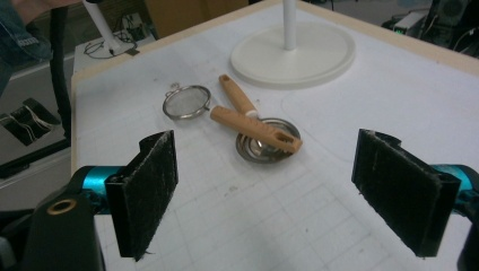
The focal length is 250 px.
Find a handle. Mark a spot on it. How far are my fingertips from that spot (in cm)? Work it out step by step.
Where the fingertips would meet: at (259, 149), depth ≈ 11.2 cm
Handle: at (252, 127), depth ≈ 27.6 cm
Ahead = object depth - fingertip depth = 27.6 - 11.2 = 16.4 cm
Right of the fingertips ≈ 0.6 cm
Down from the fingertips ≈ -1.5 cm
Straight-line distance = sqrt(ahead^2 + right^2 + down^2) = sqrt(16.4^2 + 0.6^2 + (-1.5)^2) = 16.5 cm
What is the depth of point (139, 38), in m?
2.13
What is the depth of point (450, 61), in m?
0.35
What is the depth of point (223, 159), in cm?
28.9
